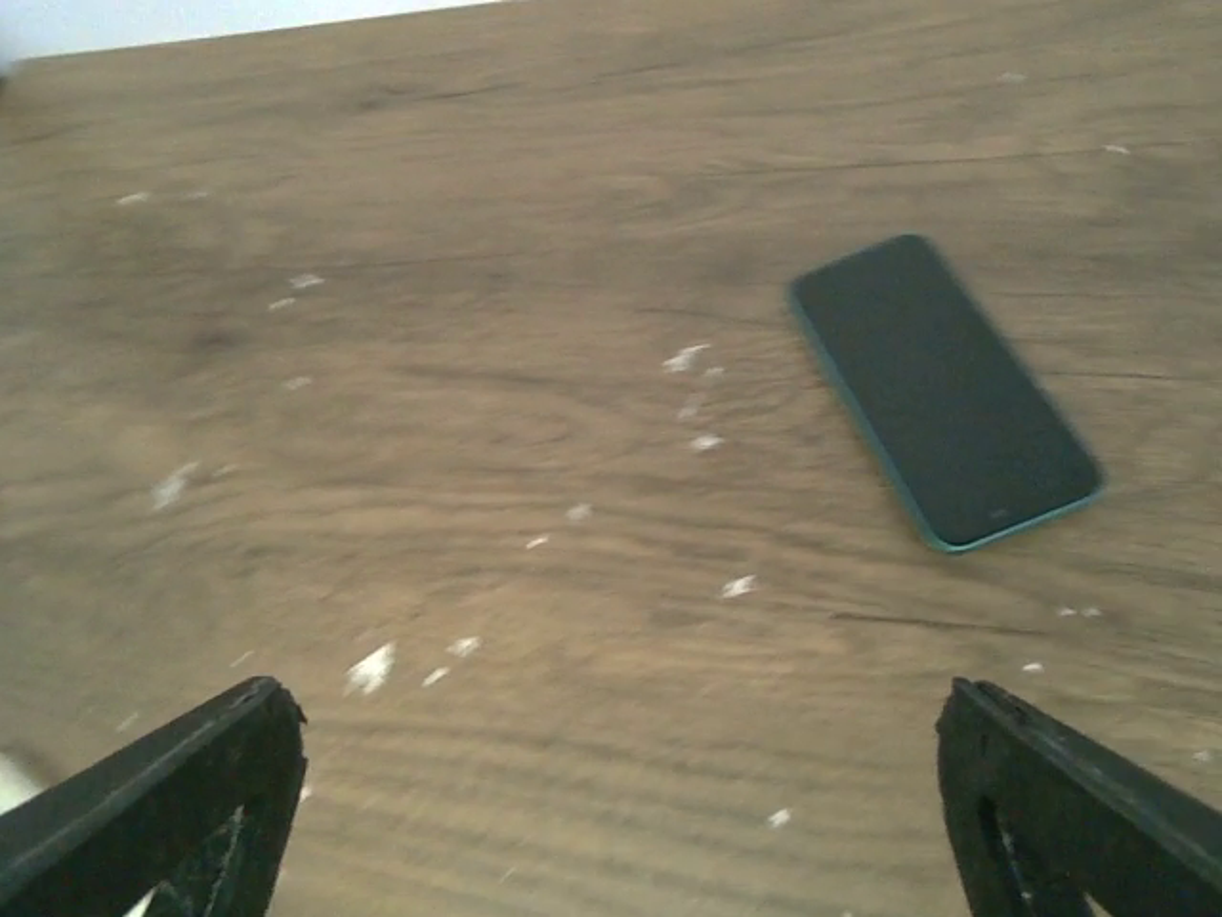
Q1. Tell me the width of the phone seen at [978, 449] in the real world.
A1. approx. 0.072 m

